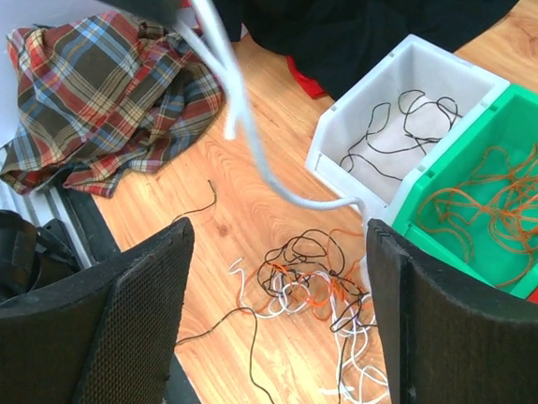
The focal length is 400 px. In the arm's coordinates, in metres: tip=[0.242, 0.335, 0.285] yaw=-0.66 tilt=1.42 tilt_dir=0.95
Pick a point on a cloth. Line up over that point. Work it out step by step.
Cloth: pixel (123, 92)
Where the gripper would land: (359, 345)
Gap right in the image ≈ -0.264 m
Gap up in the image ≈ 0.291 m
Image right, in the arm's axes = (cos(yaw), sin(yaw)) = (cos(-0.66), sin(-0.66)) = (0.790, -0.613)
Image up, in the arm's axes = (-sin(yaw), cos(yaw)) = (0.613, 0.790)
Move = gap right × image right + gap up × image up = -0.264 × (0.790, -0.613) + 0.291 × (0.613, 0.790) = (-0.030, 0.392) m
New position = tip + move = (0.242, 0.335) + (-0.030, 0.392) = (0.212, 0.727) m
Length of the move = √((-0.030)² + 0.392²) = 0.393 m
Already lined up (within 0.02 m)? 0.393 ≥ 0.02, so no
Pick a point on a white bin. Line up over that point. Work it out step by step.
White bin: pixel (423, 68)
Where the gripper would land: (359, 345)
Gap right in the image ≈ 0.098 m
Gap up in the image ≈ 0.273 m
Image right, in the arm's axes = (cos(yaw), sin(yaw)) = (cos(-0.66), sin(-0.66)) = (0.790, -0.613)
Image up, in the arm's axes = (-sin(yaw), cos(yaw)) = (0.613, 0.790)
Move = gap right × image right + gap up × image up = 0.098 × (0.790, -0.613) + 0.273 × (0.613, 0.790) = (0.245, 0.156) m
New position = tip + move = (0.242, 0.335) + (0.245, 0.156) = (0.487, 0.491) m
Length of the move = √(0.245² + 0.156²) = 0.290 m
Already lined up (within 0.02 m)? 0.290 ≥ 0.02, so no
